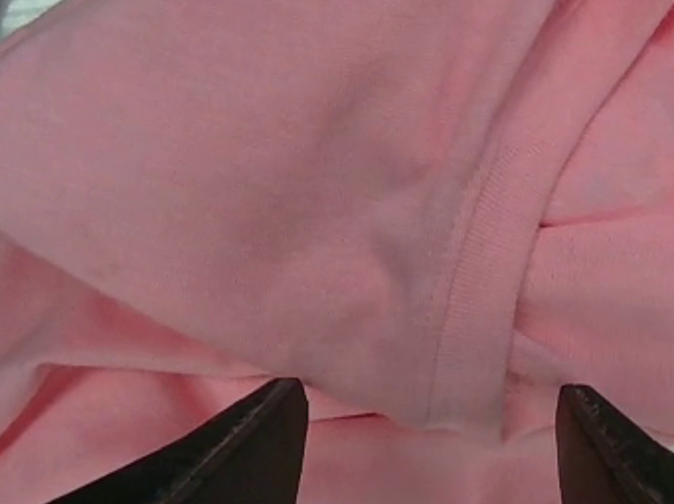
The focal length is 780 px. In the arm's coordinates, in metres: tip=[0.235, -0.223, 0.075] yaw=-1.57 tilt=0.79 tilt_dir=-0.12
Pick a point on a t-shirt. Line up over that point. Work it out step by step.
T-shirt: at (285, 161)
Spot straight below the gripper: (426, 397)
Error right in the image ≈ -0.025 m
Error up in the image ≈ 0.044 m
Image right, in the arm's axes = (cos(yaw), sin(yaw)) = (cos(-1.57), sin(-1.57)) = (0.001, -1.000)
Image up, in the arm's axes = (-sin(yaw), cos(yaw)) = (1.000, 0.001)
Move = error right × image right + error up × image up = -0.025 × (0.001, -1.000) + 0.044 × (1.000, 0.001) = (0.044, 0.025) m
New position = tip + move = (0.235, -0.223) + (0.044, 0.025) = (0.279, -0.198) m
Length of the move = √(0.044² + 0.025²) = 0.051 m
Lined up before the move (within 0.02 m)? 0.051 ≥ 0.02, so no
